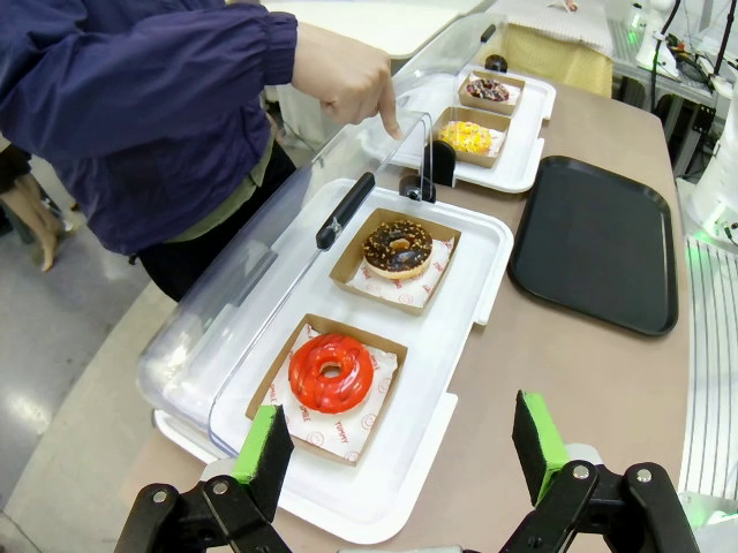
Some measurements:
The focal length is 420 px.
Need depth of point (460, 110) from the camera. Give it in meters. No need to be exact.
Maybe 0.78 meters.
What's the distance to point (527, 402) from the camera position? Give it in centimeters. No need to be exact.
Roughly 13 centimeters.
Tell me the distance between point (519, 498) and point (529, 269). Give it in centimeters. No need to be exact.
31 centimeters
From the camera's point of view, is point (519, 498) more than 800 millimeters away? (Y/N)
N.
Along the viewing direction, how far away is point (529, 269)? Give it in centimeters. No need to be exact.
Close to 55 centimeters.
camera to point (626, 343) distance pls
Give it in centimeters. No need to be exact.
Approximately 47 centimeters.
